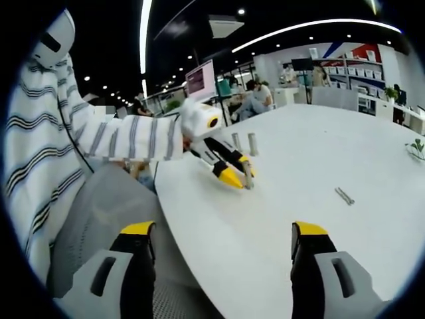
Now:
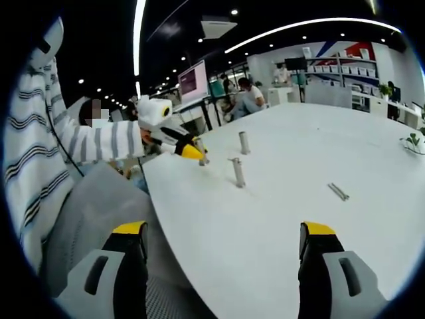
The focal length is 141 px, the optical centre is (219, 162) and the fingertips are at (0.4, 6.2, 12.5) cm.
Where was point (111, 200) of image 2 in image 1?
[119, 198]
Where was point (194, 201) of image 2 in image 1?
[202, 203]
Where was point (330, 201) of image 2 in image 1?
[335, 206]
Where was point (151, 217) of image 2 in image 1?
[159, 217]
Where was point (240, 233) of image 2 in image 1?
[247, 236]
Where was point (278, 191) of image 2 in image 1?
[286, 194]
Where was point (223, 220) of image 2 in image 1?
[231, 222]
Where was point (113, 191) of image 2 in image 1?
[121, 189]
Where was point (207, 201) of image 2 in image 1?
[216, 203]
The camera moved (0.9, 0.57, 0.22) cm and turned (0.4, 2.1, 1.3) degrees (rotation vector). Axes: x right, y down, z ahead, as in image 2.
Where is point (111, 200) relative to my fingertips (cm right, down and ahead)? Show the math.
Match in image 1: (119, 198)
Lens distortion: too large to triangulate
Depth ≈ 21.8 cm
Right of the camera ≈ -21.9 cm
Down from the camera ≈ 7.7 cm
From the fingertips = (right, down, depth) - fingertips = (-21.9, 7.7, 21.8) - (0.4, 6.2, 12.5) = (-22.3, 1.5, 9.3) cm
Would the fingertips close on that exact spot? no
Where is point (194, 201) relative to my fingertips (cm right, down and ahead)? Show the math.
Match in image 1: (202, 203)
Lens distortion: small
With the camera's turn undone = (202, 203) rotated by (-0.4, -2.1, -1.3) degrees = (198, 205)
Disparity in x = 198 - 194 = 4 px, too small to triangulate
Depth ≈ 28.1 cm
Right of the camera ≈ -5.2 cm
Down from the camera ≈ 8.1 cm
From the fingertips = (right, down, depth) - fingertips = (-5.2, 8.1, 28.1) - (0.4, 6.2, 12.5) = (-5.6, 1.9, 15.6) cm
Would the fingertips close on that exact spot? no
